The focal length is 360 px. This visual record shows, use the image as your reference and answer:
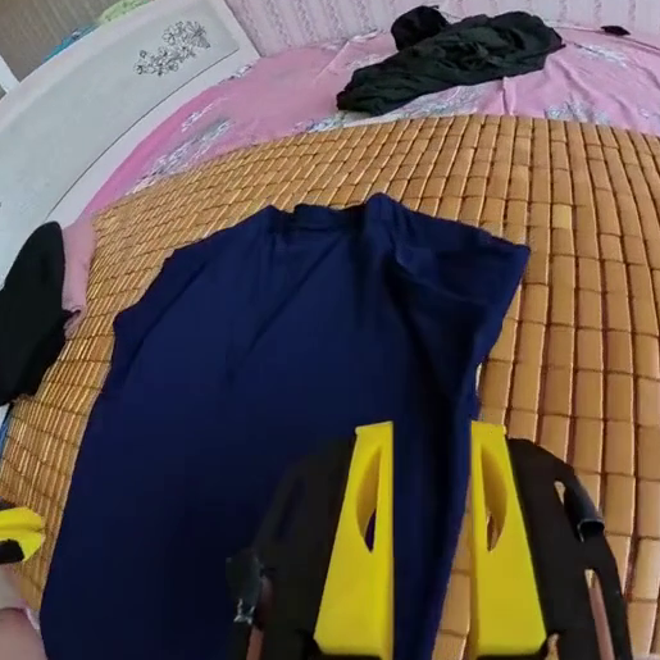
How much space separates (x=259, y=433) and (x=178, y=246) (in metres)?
0.38

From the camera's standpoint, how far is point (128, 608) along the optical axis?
0.761ft

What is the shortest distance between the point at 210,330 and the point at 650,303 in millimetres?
410

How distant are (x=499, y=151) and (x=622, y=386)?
0.34 m

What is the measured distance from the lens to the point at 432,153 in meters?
0.44

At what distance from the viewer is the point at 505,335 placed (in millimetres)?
255

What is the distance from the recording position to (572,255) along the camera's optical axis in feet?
0.89

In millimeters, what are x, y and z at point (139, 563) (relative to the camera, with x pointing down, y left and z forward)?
(182, 181, 253)

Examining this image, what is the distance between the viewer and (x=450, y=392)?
0.24m

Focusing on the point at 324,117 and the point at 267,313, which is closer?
the point at 267,313

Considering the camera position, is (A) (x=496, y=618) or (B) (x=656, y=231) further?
(B) (x=656, y=231)

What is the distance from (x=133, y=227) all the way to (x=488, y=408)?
769 millimetres

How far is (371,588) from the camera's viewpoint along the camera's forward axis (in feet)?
0.19

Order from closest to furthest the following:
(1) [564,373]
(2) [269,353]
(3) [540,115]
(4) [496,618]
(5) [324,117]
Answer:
(4) [496,618] → (1) [564,373] → (2) [269,353] → (3) [540,115] → (5) [324,117]

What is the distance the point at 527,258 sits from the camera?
28.2 centimetres

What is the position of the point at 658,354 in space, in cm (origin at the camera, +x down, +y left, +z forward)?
(0.2, -23.9, 19.2)

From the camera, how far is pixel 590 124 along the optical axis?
0.40 metres

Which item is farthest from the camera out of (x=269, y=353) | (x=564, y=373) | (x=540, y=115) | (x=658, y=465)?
(x=540, y=115)

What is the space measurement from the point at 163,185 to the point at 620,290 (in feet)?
2.96

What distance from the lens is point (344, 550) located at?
0.07 m

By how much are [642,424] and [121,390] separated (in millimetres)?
488

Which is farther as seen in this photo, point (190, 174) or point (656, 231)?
point (190, 174)

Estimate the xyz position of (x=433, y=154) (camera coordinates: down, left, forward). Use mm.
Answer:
(-234, -119, 439)
